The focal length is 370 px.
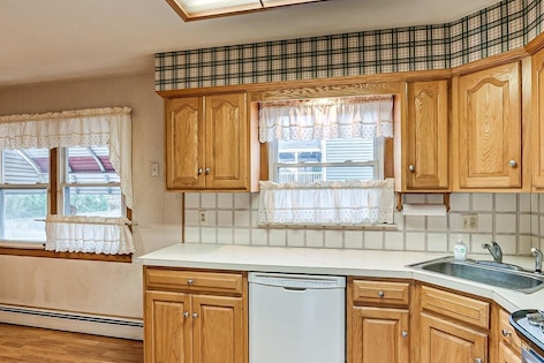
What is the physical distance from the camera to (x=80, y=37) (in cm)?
249

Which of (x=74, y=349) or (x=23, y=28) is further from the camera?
(x=74, y=349)

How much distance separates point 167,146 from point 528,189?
90.8 inches

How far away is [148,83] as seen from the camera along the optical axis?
3260mm

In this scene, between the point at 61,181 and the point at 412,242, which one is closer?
the point at 412,242

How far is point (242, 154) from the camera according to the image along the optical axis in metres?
2.61

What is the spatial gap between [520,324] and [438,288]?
628mm

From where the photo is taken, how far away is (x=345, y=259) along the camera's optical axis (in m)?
2.35

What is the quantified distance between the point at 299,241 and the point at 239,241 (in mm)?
492

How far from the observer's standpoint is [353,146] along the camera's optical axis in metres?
2.78

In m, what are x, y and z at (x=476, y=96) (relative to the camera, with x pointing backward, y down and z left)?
(-2.17, -0.50, -1.20)

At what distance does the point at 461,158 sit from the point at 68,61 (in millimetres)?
3004

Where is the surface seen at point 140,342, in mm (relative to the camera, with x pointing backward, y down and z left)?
(-3218, 1433, 1173)

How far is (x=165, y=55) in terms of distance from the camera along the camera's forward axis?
9.14 feet

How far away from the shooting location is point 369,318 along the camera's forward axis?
212 cm

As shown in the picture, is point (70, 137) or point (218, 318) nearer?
point (218, 318)

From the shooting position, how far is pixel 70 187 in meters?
3.49

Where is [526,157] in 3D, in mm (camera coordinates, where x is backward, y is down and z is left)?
(-1968, -127, -1348)

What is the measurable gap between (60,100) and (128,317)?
2.13 meters

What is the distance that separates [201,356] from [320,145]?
171 cm

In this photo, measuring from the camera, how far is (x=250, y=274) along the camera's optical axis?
7.49 feet
